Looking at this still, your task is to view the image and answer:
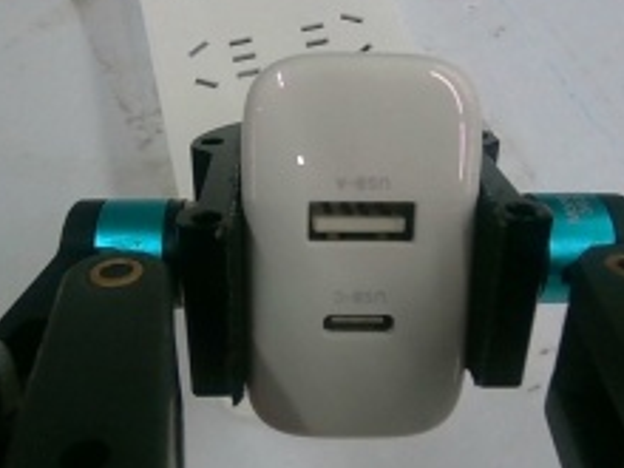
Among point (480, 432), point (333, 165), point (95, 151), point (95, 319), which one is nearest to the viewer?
point (95, 319)

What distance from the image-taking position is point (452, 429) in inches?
7.75

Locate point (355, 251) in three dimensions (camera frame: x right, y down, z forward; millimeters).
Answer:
(6, 2, 93)

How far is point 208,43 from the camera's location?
7.89 inches

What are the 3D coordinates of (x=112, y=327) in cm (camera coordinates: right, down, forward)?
(-2.2, 1.0, 6.8)

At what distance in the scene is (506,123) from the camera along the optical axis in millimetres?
231

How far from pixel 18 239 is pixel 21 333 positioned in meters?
0.146

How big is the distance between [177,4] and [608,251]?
0.553ft

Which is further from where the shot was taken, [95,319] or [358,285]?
[358,285]

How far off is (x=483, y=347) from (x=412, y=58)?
0.145 feet

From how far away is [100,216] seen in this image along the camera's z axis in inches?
3.70

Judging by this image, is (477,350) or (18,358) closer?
(18,358)

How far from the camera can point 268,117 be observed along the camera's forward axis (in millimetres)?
89

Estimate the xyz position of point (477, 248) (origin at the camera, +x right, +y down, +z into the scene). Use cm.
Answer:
(2.5, 0.2, 9.4)

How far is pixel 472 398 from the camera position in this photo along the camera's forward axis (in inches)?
7.87

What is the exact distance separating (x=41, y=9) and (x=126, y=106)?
0.057 metres

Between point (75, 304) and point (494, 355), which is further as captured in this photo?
point (494, 355)

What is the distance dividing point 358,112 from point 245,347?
0.132ft

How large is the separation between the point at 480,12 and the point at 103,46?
0.491 ft

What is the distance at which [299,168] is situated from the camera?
0.297 feet

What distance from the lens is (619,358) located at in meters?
0.067

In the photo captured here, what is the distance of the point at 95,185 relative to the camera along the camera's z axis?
0.704 feet

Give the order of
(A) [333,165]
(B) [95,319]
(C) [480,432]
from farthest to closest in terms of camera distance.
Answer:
(C) [480,432] > (A) [333,165] > (B) [95,319]
